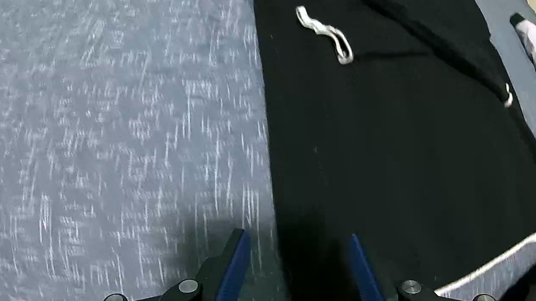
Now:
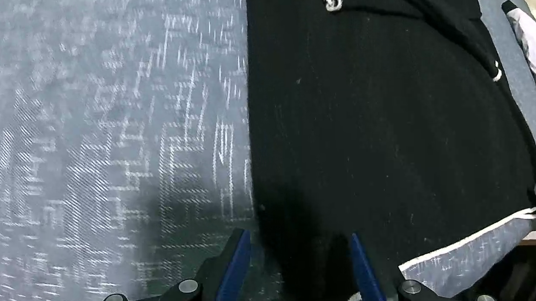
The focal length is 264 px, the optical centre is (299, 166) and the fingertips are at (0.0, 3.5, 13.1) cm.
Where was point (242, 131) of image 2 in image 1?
[267, 197]
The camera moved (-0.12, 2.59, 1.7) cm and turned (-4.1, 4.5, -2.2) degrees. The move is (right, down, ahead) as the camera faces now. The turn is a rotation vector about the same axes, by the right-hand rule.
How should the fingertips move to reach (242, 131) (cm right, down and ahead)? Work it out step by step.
Same point in image 1: (267, 197)
Lens distortion: small
Without the rotation = (267, 197) rotated by (4.1, -4.5, 2.2) degrees = (245, 177)
Shift in y = 177 − 131 = 46 px
Pixels from centre = 177 − 166 = 11 px
Depth = (focal length × move down − pixels from centre × move ahead) ÷ shift = (264 × 2.59 − 11 × 1.7) ÷ 46 = (683.76 − 18.7) ÷ 46 = 665.06 ÷ 46 = 14.5 cm
Right of the camera = (x − centre x) × depth ÷ focal length = (242 − 299) × 14.5 ÷ 264 = -3.1 cm
Down from the camera = (y − centre y) × depth ÷ focal length = (131 − 166) × 14.5 ÷ 264 = -1.9 cm
From the fingertips = (right, down, depth) − fingertips = (-3.1, -1.9, 14.5) − (0.0, 3.5, 13.1) = (-3.1, -5.4, 1.4) cm
If I closed now, would that point be between the fingertips? no
